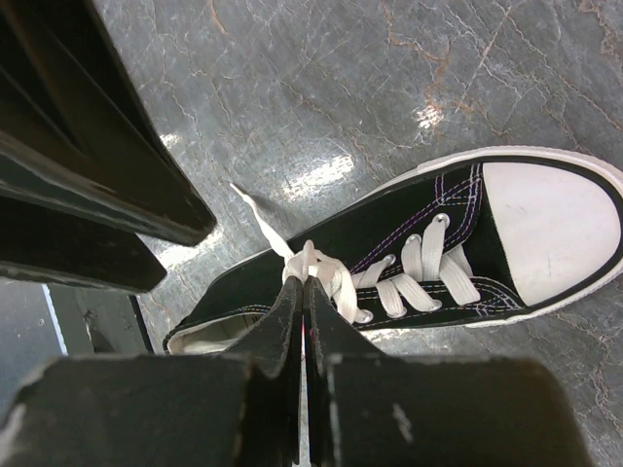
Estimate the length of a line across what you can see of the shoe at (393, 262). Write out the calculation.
True span ≈ 7.8 cm
Edge pixels: (386, 184), (400, 327)
Span in the image = √((400 - 386)² + (327 - 184)²) = 144 px
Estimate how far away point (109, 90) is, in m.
0.101
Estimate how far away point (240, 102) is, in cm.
28.4
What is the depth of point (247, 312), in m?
0.233
